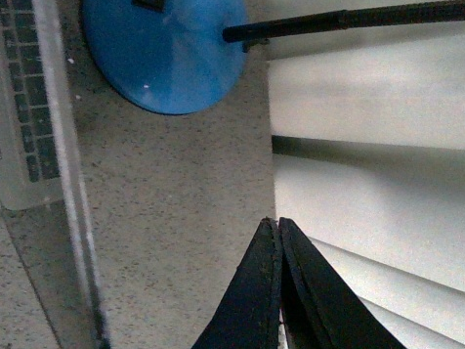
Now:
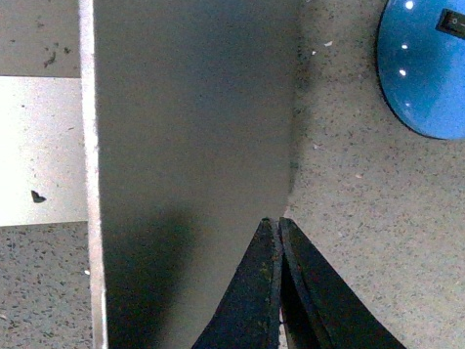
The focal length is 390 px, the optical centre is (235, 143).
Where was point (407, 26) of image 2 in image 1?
[106, 4]
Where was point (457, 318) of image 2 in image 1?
hidden
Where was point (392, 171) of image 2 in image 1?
[133, 154]
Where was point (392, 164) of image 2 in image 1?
[131, 147]
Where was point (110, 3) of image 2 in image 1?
moved
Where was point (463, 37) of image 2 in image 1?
[160, 10]
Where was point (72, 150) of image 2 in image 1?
out of view
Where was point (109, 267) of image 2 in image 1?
on the gripper
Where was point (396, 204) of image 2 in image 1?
[146, 187]
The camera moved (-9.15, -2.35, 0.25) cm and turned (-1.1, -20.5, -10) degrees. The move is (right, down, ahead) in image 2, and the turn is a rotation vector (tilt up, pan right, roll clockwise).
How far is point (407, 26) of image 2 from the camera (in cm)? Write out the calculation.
In image 1: (106, 4)
Lens distortion: small
Without the rotation = (106, 4) rotated by (1.1, 20.5, 10) degrees = (274, -6)
Shift in x = 274 - 407 = -133 px
Pixels from centre = 274 - 235 = 39 px
Depth = (focal length * move right - pixels from centre * move ahead) / shift = (390 * (-9.15) - 39 * 0.25) / (-133) = (-3568.5 - 9.75) / (-133) = -3578.25 / (-133) = 26.9 cm
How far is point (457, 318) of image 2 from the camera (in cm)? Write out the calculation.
In image 1: hidden, so can't triangulate
Estimated depth ≈ 35.2 cm
